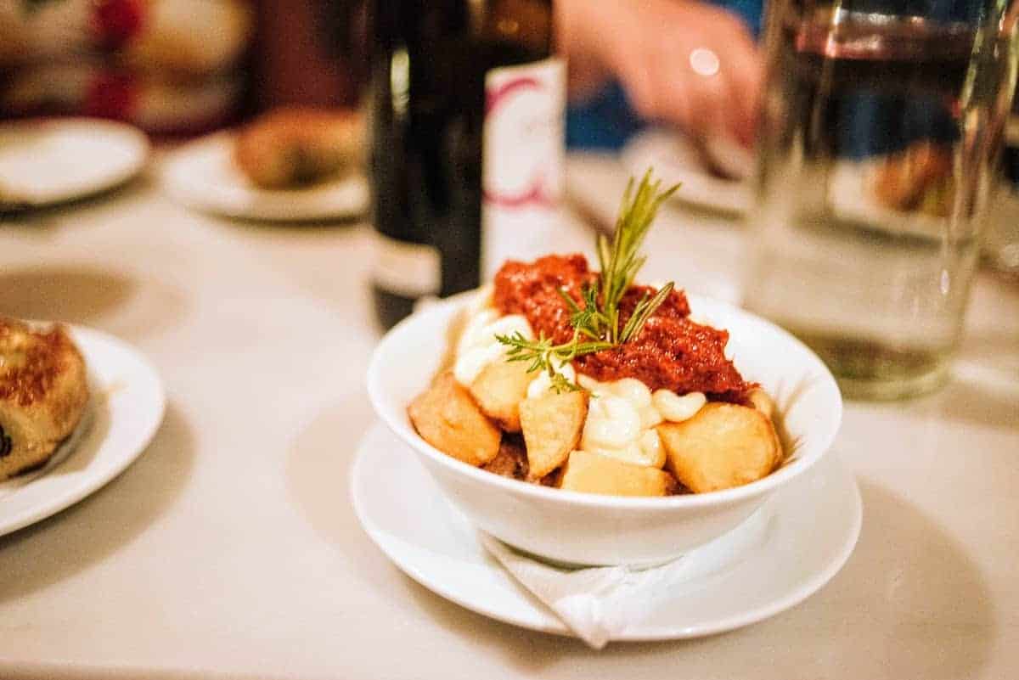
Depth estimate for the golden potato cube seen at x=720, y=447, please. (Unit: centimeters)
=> 39.3 centimeters.
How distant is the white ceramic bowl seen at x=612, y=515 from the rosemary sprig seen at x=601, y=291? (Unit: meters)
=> 0.099 meters.
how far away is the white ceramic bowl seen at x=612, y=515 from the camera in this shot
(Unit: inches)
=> 14.6 inches.
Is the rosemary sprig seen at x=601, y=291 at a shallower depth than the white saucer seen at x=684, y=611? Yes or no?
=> No.
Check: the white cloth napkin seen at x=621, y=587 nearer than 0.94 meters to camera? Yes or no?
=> Yes.
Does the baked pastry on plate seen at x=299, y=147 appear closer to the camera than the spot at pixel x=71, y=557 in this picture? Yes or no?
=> No.
